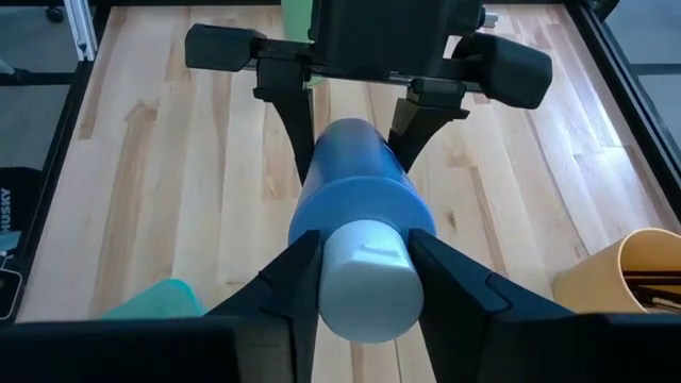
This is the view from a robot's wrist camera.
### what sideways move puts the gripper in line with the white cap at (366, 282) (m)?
Looks like 0.003 m to the left.

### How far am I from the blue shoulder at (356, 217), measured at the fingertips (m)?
approx 0.010 m

